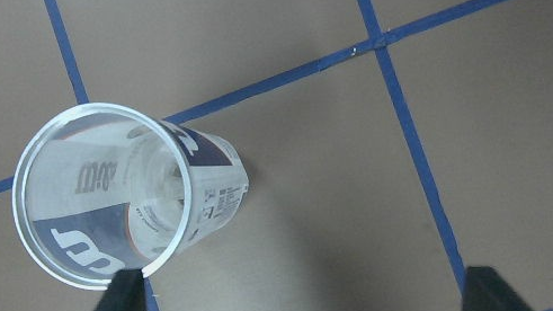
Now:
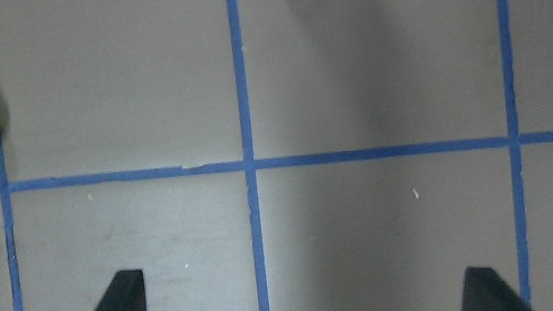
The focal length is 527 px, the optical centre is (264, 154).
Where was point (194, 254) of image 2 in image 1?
out of view
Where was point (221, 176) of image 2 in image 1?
out of view
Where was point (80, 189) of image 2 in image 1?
out of view
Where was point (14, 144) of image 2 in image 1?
out of view
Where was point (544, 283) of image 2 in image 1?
out of view
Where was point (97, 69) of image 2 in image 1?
out of view
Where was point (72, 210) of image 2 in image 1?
out of view
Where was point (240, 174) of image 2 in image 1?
out of view
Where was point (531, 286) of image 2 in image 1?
out of view
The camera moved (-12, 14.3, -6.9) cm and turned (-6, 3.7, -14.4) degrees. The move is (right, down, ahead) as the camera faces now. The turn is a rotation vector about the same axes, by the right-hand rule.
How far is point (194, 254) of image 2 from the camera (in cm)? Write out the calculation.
Same point in image 1: out of view, so can't triangulate
Estimated depth ~ 49.4 cm
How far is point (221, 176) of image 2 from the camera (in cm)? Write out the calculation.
Same point in image 1: out of view, so can't triangulate
Estimated depth ~ 48.9 cm
